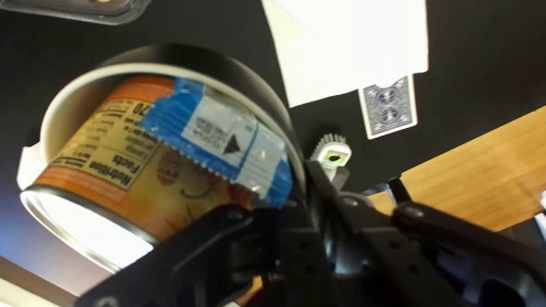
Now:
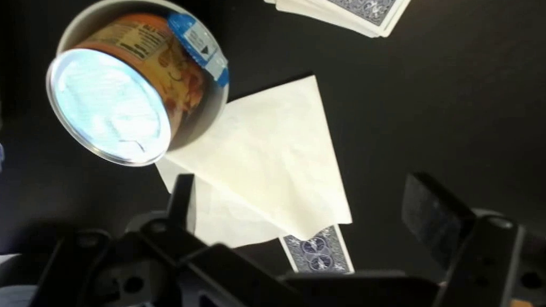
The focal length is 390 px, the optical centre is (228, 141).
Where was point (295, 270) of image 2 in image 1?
[366, 122]
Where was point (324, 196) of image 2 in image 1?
[406, 46]
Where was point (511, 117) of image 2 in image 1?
out of view
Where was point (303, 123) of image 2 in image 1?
out of view
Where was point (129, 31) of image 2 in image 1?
out of view
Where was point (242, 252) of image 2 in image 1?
[323, 104]
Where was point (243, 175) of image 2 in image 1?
[340, 24]
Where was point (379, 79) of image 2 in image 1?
out of view
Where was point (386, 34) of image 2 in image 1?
out of view
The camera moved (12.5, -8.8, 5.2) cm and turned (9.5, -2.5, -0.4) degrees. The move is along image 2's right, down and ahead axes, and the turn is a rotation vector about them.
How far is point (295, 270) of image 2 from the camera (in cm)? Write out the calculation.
Same point in image 1: (366, 122)
Lens distortion: small
With the camera's turn undone = (366, 122) rotated by (-9.5, 2.5, 0.4) degrees = (386, 188)
Shift in x = 386 - 295 = 91 px
Pixels from centre = 386 - 228 = 158 px
Depth = (focal length * move right - pixels from centre * move ahead) / shift = (390 * 12.5 - 158 * 5.2) / 91 = (4875 - 821.6) / 91 = 4053.4 / 91 = 44.5 cm
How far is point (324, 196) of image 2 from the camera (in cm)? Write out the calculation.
Same point in image 1: (406, 46)
Lens distortion: small
With the camera's turn undone = (406, 46) rotated by (-9.5, 2.5, 0.4) degrees = (422, 112)
Shift in x = 422 - 324 = 98 px
Pixels from centre = 422 - 228 = 194 px
Depth = (focal length * move right - pixels from centre * move ahead) / shift = (390 * 12.5 - 194 * 5.2) / 98 = (4875 - 1008.8) / 98 = 3866.2 / 98 = 39.5 cm
